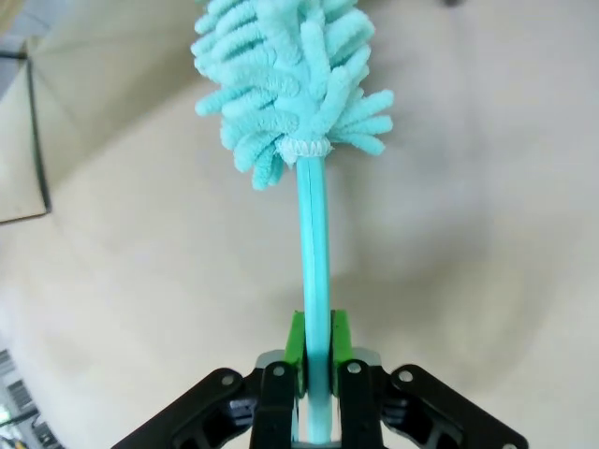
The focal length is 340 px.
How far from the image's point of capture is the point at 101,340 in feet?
0.997

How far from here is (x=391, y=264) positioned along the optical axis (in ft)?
0.626

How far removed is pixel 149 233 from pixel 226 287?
0.078 m

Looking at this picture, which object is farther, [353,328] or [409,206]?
[353,328]

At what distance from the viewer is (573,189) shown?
0.145 meters

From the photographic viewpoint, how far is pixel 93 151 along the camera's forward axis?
256mm

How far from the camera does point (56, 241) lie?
0.300 m

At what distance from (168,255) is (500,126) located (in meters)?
0.240

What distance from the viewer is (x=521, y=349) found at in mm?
172

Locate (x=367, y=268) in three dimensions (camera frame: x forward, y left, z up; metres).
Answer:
(0.196, -0.041, -0.022)

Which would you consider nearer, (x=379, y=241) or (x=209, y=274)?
(x=379, y=241)

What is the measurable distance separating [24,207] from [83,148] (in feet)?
0.517

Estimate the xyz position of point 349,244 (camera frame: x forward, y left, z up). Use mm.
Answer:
(197, -30, -8)

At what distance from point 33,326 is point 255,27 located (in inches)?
19.69

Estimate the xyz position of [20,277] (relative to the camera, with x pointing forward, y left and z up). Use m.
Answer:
(0.355, 0.391, -0.064)

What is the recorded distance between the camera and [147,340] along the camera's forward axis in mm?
276

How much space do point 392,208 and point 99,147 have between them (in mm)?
244

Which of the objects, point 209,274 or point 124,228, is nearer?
point 209,274

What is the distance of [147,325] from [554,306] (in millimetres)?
314

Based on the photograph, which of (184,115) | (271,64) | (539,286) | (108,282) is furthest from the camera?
(108,282)

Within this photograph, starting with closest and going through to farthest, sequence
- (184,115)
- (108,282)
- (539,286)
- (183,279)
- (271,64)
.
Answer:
(271,64) → (539,286) → (184,115) → (183,279) → (108,282)

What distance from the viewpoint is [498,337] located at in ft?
0.580

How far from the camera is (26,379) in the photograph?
0.444 meters
